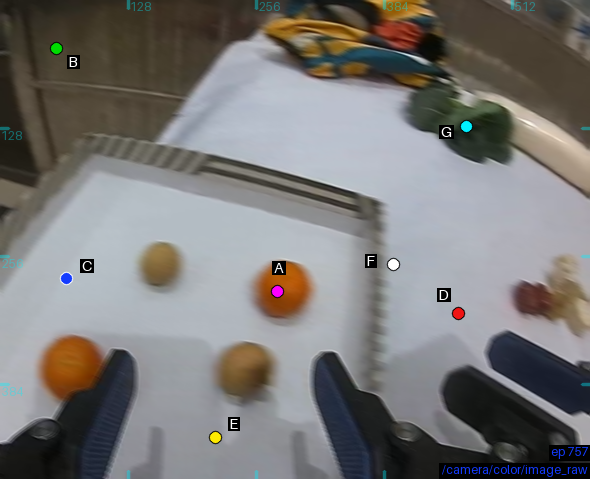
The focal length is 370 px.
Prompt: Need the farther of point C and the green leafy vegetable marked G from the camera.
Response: the green leafy vegetable marked G

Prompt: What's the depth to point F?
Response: 0.266 m

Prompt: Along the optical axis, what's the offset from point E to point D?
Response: 0.093 m

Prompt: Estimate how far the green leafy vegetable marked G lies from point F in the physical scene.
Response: 0.264 m

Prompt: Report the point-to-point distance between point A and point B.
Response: 0.961 m

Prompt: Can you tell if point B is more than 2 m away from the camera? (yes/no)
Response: no

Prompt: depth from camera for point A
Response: 0.197 m

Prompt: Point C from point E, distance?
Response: 0.133 m

